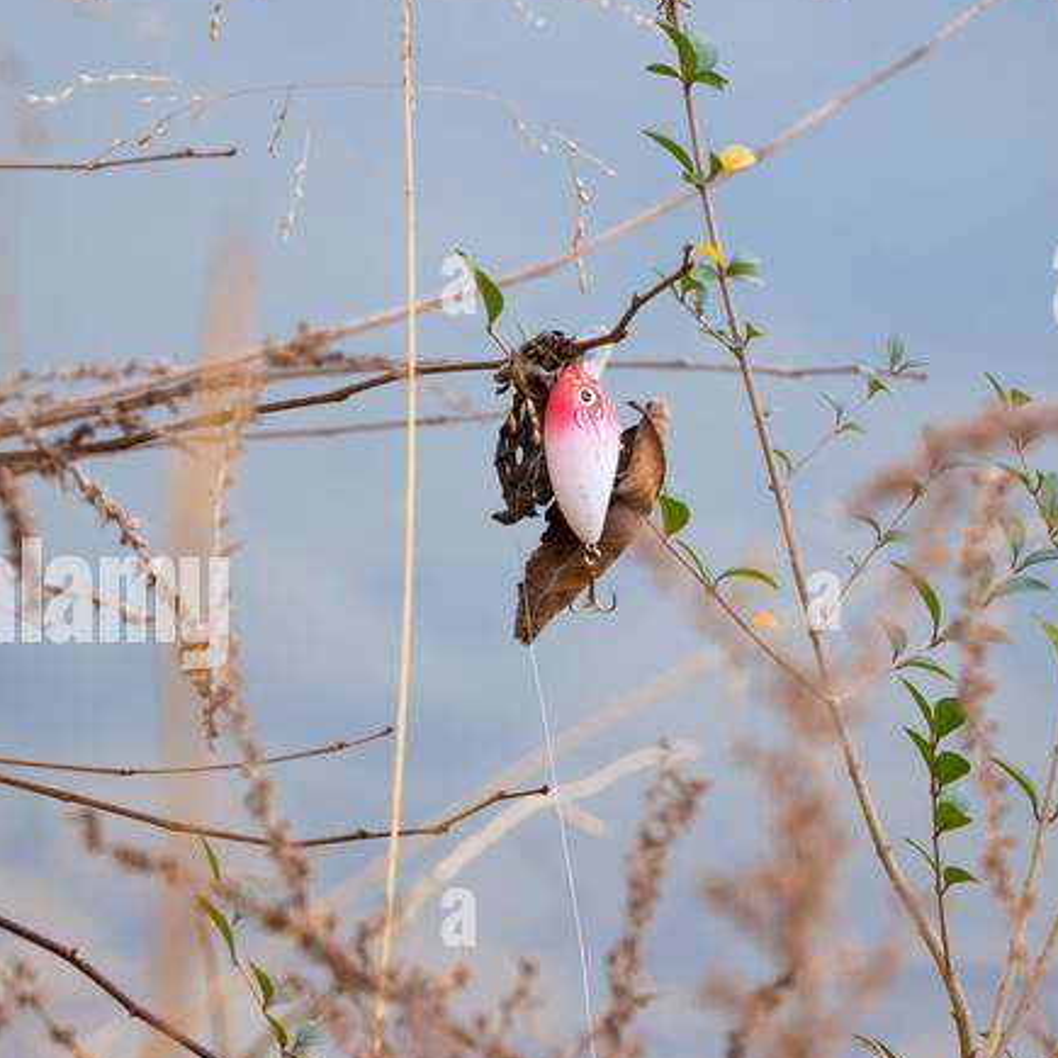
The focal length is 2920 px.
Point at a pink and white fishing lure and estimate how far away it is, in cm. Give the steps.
Location: (582, 448)
Endpoints: (582, 361), (584, 546)
Apparent span = sqrt((584 - 582)^2 + (546 - 361)^2) = 185 px
True span: about 6.0 cm
Distance from the camera = focal length * true span / apparent span = 2920 * 6.0 / 185 = 94.7 cm
